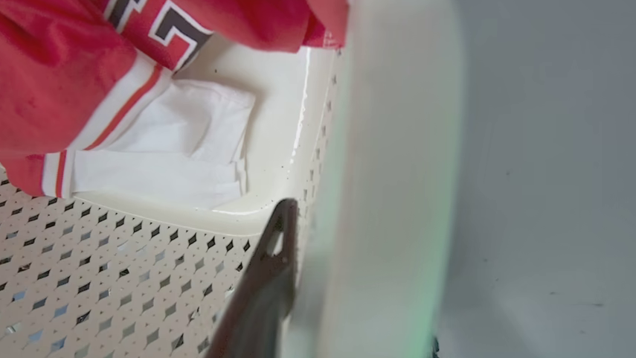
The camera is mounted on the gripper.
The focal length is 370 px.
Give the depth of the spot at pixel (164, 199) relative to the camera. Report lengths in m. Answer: About 0.255 meters.
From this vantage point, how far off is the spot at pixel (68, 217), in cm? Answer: The spot at pixel (68, 217) sits about 25.1 centimeters away.
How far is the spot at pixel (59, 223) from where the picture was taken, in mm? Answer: Somewhere near 247 millimeters.
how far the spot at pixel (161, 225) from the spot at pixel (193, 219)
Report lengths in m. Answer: Just about 0.023 meters.
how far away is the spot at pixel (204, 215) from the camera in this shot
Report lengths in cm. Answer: About 25.8 centimeters from the camera.
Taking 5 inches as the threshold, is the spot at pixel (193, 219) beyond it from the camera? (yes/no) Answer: yes
